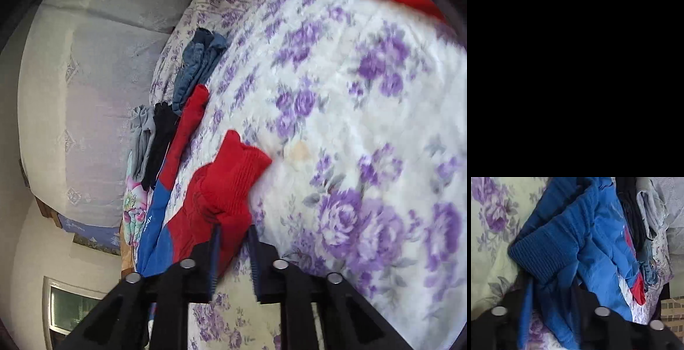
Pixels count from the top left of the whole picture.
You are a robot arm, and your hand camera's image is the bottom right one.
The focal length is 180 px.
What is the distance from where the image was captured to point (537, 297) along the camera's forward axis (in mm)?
118

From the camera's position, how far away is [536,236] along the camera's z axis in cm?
11.1

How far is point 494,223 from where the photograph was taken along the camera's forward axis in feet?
0.306

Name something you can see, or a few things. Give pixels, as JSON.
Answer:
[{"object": "blue leg", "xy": [582, 222]}]

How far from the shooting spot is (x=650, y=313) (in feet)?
3.529

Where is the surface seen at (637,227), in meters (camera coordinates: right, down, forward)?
(0.204, -0.114, 0.582)

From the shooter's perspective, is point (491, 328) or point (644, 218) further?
point (644, 218)

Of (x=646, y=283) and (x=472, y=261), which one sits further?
(x=646, y=283)

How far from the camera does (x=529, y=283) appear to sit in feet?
0.345

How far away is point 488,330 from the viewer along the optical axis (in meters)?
0.062

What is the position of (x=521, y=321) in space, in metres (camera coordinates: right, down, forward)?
(-0.024, 0.027, 0.076)

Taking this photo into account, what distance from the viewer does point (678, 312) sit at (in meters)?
0.938

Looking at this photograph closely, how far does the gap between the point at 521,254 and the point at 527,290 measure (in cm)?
2.4

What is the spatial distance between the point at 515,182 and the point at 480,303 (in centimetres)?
8.8

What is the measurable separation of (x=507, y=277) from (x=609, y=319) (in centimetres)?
6.3

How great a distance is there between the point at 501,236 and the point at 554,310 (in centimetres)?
5.7

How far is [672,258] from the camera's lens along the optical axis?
1162 millimetres
